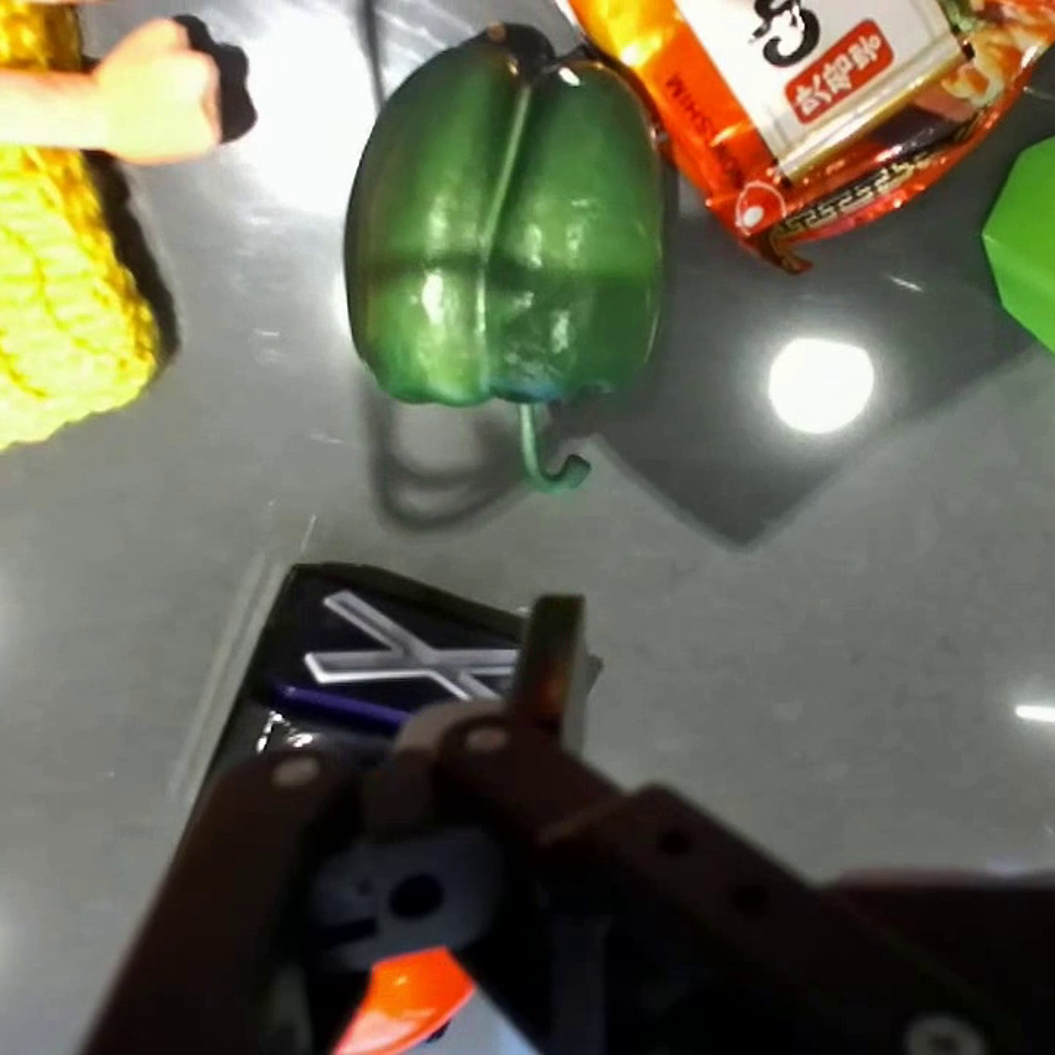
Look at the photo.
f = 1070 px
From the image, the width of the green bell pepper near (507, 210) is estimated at 3.1in.
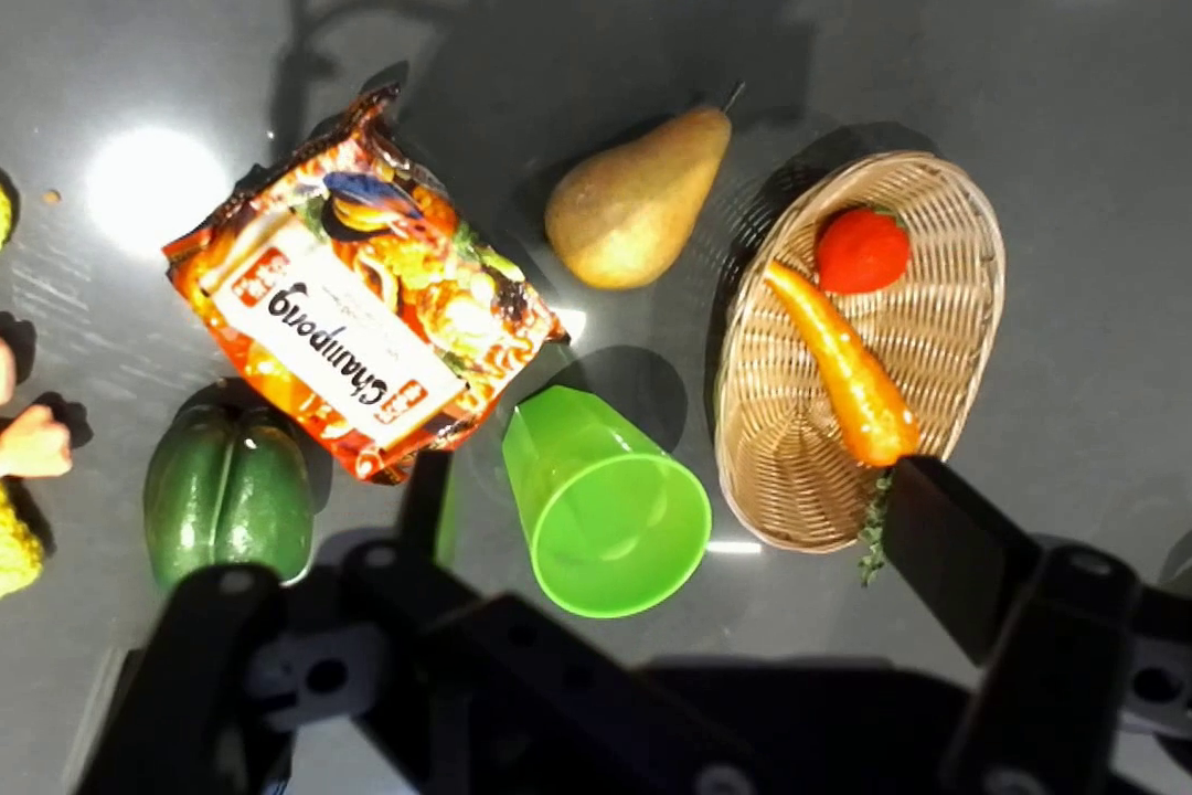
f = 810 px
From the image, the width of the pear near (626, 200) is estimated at 2.3in.
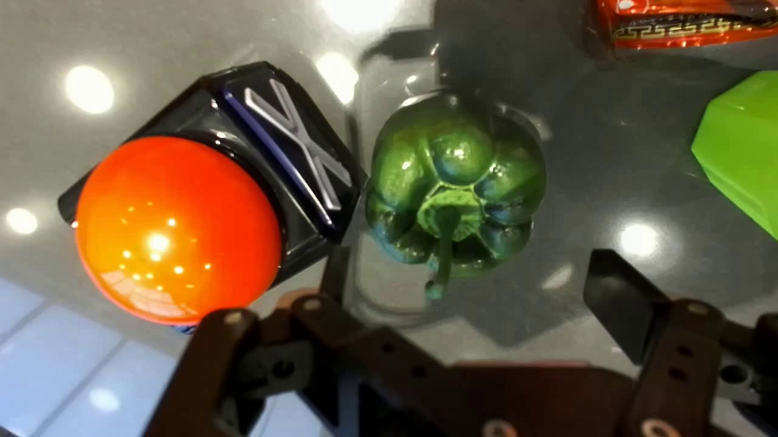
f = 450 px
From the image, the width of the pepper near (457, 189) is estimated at 3.3in.
